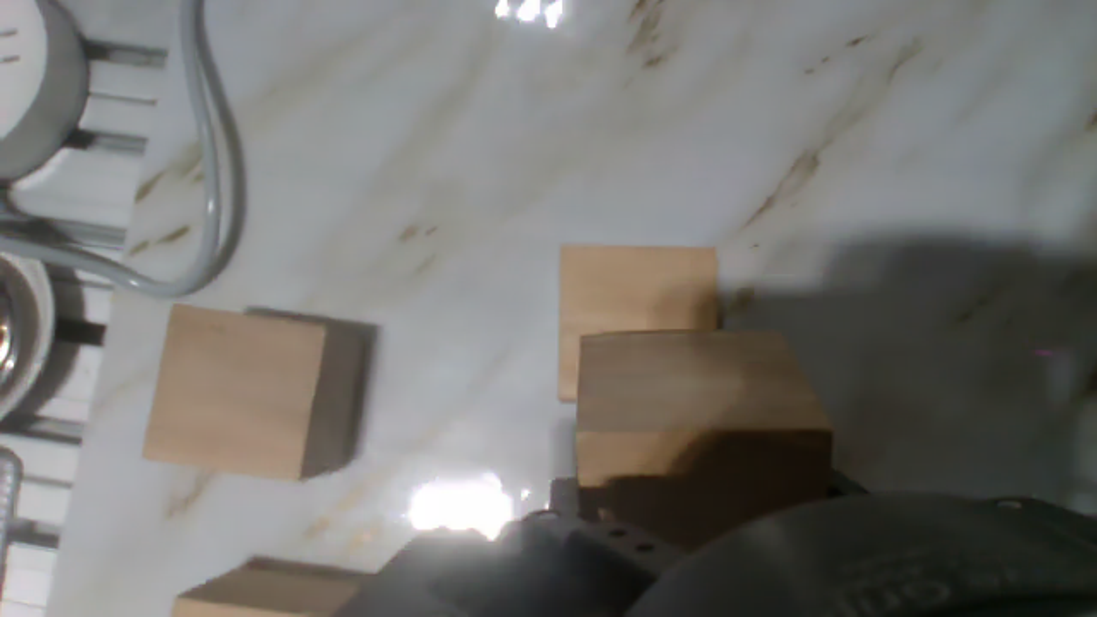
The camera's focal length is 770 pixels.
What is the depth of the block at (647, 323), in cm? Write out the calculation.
Actual size ≈ 5.9 cm
Opposite edges: (561, 323), (717, 323)
Apparent size = 717 - 561 = 156 px
Depth = focal length × actual size / apparent size = 770 × 5.9 / 156 = 29.1 cm
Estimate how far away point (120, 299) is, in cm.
35.7
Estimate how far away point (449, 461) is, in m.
0.344
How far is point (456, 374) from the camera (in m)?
0.349
